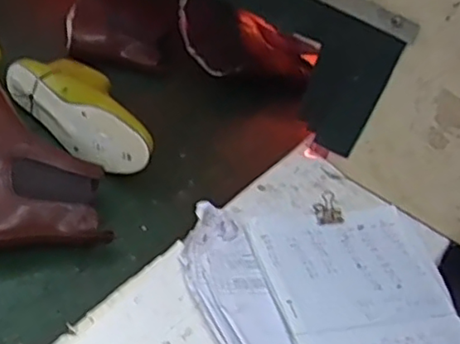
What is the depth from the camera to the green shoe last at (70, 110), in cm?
83.2
